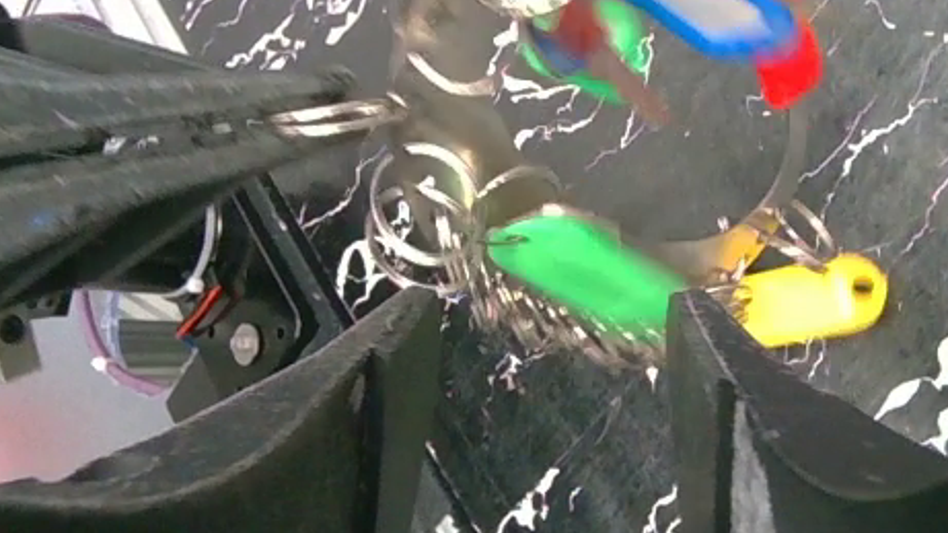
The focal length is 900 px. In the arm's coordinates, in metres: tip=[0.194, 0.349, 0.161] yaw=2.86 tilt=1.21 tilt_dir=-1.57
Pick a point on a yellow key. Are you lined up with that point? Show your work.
Yellow key: at (800, 303)
Spot straight below the gripper: (854, 350)
Error right in the picture ≈ -0.007 m
Error up in the picture ≈ 0.013 m
Picture right, in the arm's axes = (cos(yaw), sin(yaw)) = (cos(2.86), sin(2.86)) = (-0.961, 0.278)
Picture up, in the arm's axes = (-sin(yaw), cos(yaw)) = (-0.278, -0.961)
Move = error right × picture right + error up × picture up = -0.007 × (-0.961, 0.278) + 0.013 × (-0.278, -0.961) = (0.003, -0.014) m
New position = tip + move = (0.194, 0.349) + (0.003, -0.014) = (0.197, 0.335) m
Length of the move = √(0.003² + (-0.014)²) = 0.014 m
Lined up (within 0.02 m)? 0.014 < 0.02, so yes
